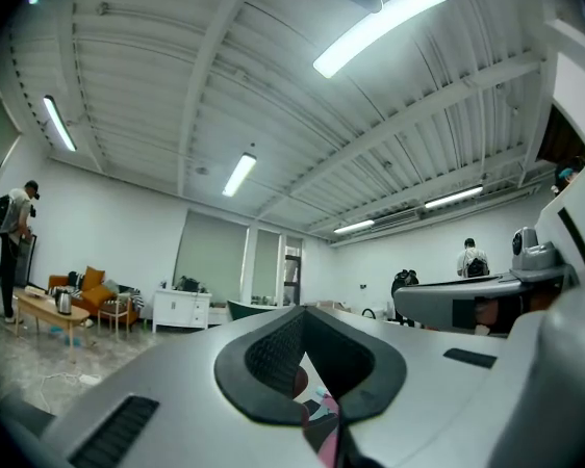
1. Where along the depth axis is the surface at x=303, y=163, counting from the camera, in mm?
2345 mm.
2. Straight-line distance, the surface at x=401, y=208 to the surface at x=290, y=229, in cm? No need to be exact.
330 cm.
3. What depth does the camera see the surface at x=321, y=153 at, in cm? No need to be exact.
210 cm.
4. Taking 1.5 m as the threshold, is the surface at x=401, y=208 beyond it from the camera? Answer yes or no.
Yes.
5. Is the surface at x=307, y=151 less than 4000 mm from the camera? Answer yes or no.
Yes.
